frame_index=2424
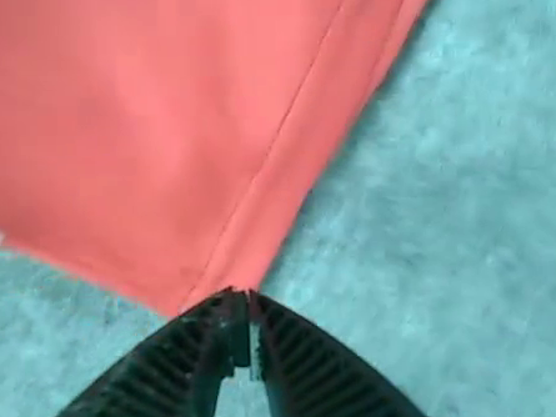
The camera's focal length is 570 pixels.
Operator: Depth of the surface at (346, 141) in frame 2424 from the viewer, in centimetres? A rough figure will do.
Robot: 18 centimetres
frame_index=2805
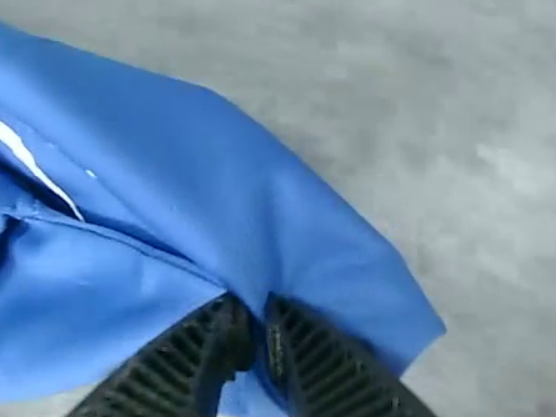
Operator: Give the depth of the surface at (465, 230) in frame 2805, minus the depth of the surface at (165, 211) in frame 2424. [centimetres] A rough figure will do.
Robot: 4 centimetres
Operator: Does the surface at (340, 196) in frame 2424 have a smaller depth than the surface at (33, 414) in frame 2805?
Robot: Yes
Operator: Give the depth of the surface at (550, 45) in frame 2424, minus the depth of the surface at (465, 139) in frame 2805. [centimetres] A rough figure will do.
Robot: -3 centimetres
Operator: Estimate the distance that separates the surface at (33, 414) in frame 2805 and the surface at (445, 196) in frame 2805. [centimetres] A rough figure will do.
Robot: 21 centimetres
